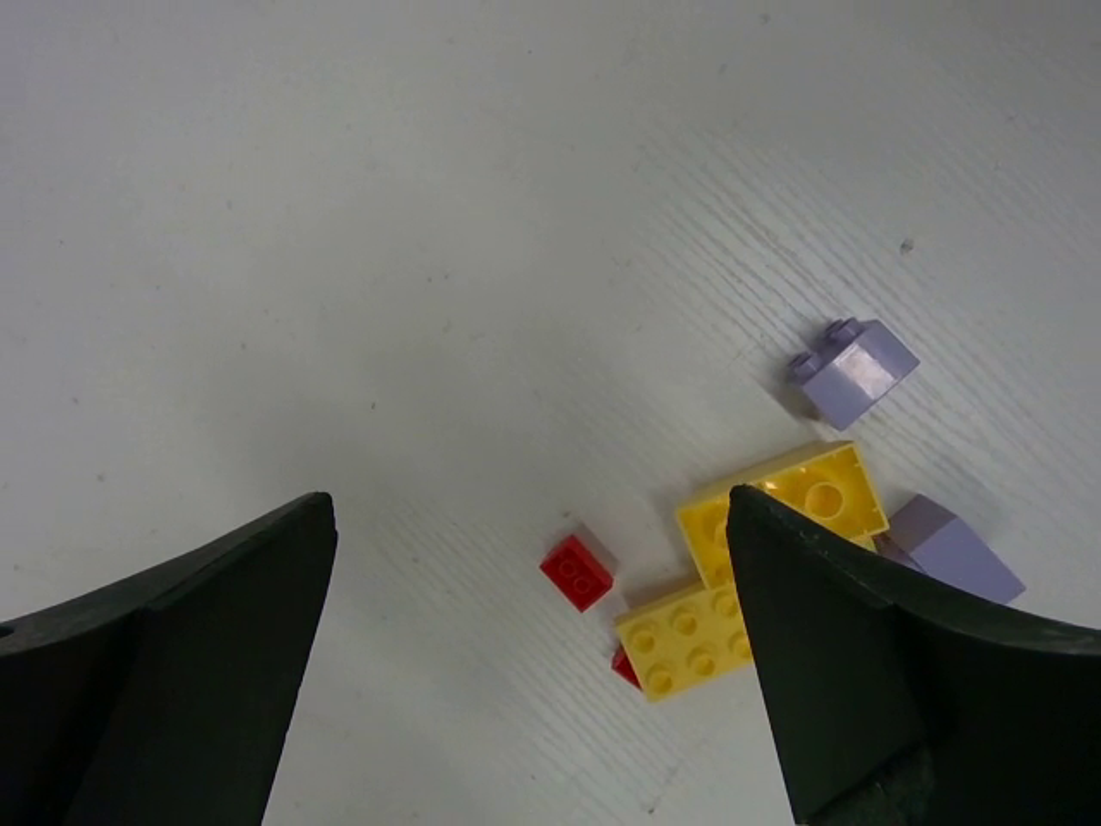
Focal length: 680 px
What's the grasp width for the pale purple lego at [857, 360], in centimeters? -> 3.1 cm
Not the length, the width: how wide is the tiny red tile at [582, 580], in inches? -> 1.0 in
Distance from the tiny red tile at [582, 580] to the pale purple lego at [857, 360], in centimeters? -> 12.3 cm
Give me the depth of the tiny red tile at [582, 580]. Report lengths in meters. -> 0.253 m
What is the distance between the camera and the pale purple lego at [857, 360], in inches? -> 8.2 in
